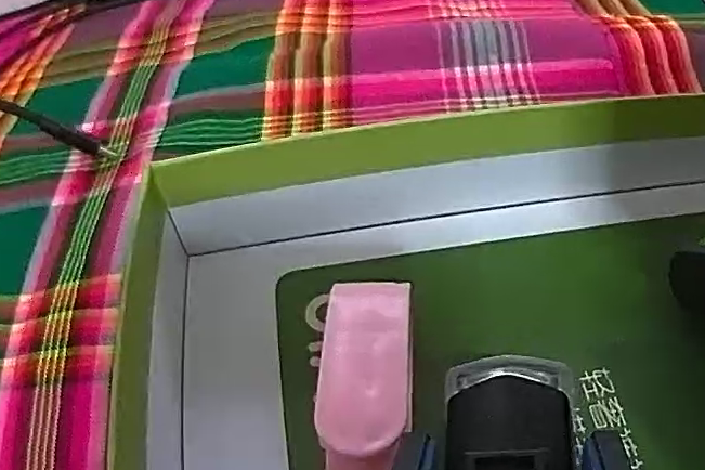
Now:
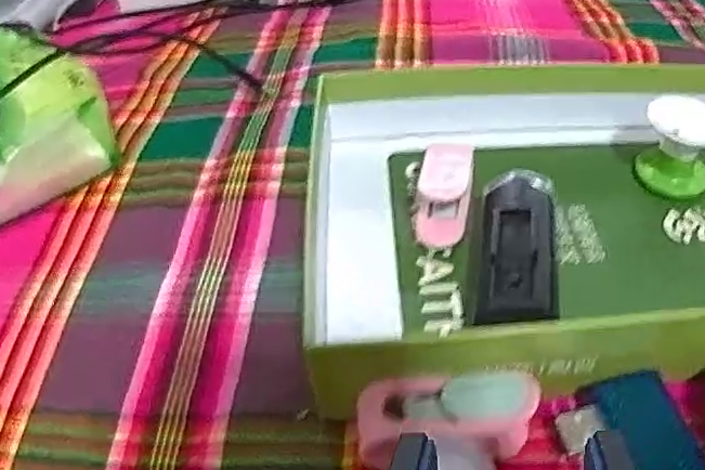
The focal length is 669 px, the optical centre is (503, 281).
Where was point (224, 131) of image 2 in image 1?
[46, 236]
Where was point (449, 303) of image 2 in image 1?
out of view
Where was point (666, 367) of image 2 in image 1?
out of view
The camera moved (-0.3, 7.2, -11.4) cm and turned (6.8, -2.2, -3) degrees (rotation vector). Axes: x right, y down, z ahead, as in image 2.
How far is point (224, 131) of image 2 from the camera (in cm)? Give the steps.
Same point in image 1: (46, 236)
Lens distortion: too large to triangulate
Estimated depth ~ 29.7 cm
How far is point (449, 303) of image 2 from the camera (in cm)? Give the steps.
Same point in image 1: out of view, so can't triangulate
Estimated depth ~ 22.6 cm
